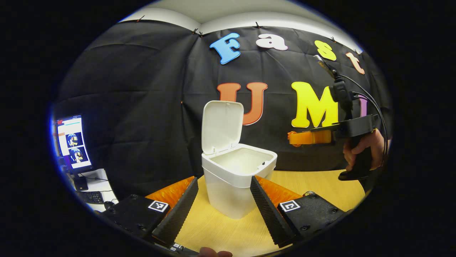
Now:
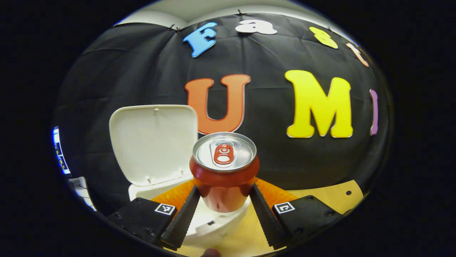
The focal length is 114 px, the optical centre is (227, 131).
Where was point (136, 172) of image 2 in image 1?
[208, 144]
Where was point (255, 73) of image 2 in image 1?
[271, 82]
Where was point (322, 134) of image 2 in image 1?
[315, 125]
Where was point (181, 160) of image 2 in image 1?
[233, 136]
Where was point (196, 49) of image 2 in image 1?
[224, 57]
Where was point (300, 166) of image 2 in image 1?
[301, 149]
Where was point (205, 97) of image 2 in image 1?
[234, 97]
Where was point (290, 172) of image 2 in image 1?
[294, 153]
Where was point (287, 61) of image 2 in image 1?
[294, 74]
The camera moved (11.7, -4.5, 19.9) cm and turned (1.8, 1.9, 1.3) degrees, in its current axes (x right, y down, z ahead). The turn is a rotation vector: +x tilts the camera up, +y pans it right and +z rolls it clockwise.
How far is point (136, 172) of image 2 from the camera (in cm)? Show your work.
Same point in image 1: (208, 144)
Lens distortion: too large to triangulate
Estimated depth: about 16.2 cm
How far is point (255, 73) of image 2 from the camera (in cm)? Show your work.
Same point in image 1: (271, 82)
Lens distortion: too large to triangulate
Estimated depth: about 42.0 cm
